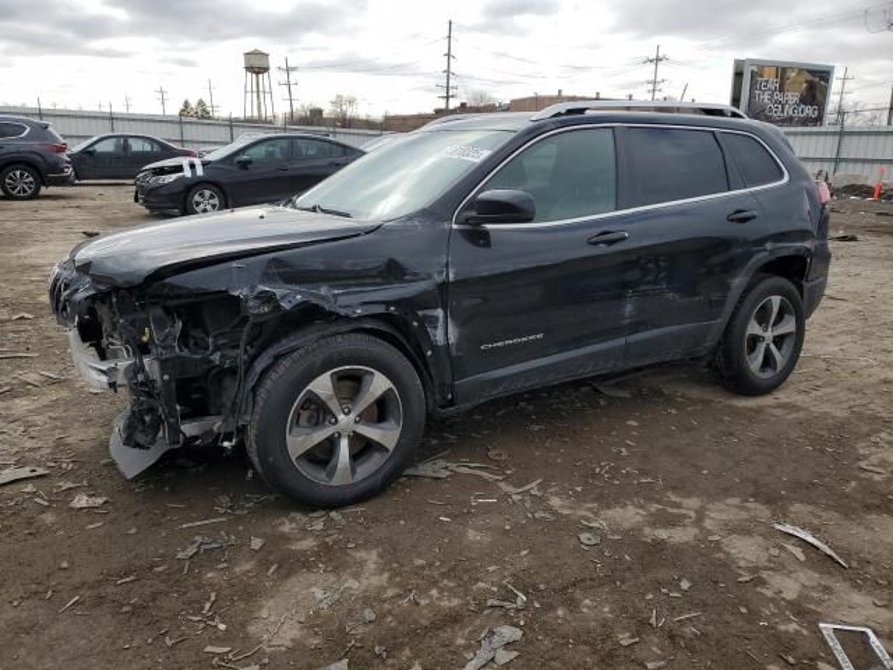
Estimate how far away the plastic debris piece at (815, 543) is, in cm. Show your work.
Edge pixels: (773, 523), (848, 566)
Actual size ~ 38.2 cm
Size in the image = sqrt((848 - 773)**2 + (566 - 523)**2) = 86 px
Focal length ~ 710 px
Depth = focal length * actual size / size in the image = 710 * 38.2 / 86 = 315.4 cm
